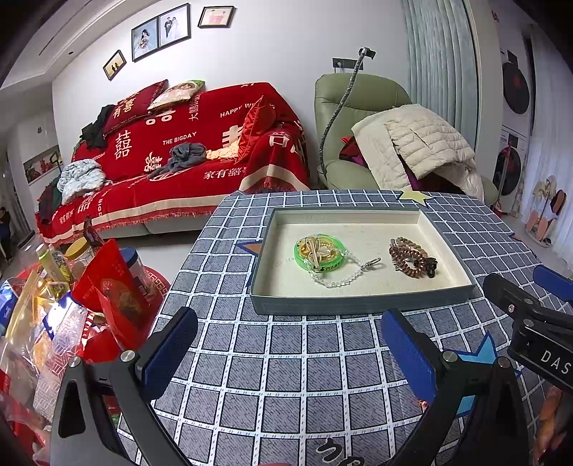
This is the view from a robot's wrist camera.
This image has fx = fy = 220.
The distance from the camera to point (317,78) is 1.39 m.
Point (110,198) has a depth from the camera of 1.11 m.
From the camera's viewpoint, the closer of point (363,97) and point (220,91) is point (363,97).
